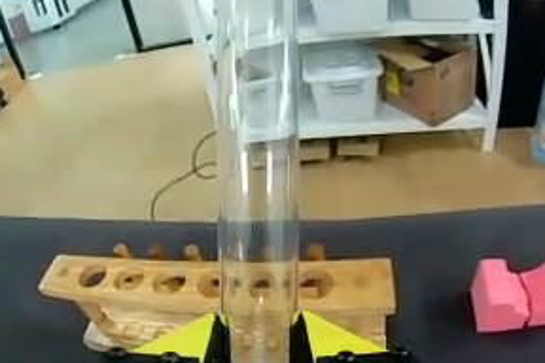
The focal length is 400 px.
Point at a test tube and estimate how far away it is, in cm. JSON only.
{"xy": [254, 38], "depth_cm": 11.1}
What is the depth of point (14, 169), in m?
2.185
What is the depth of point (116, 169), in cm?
196.6
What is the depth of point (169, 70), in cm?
290.3
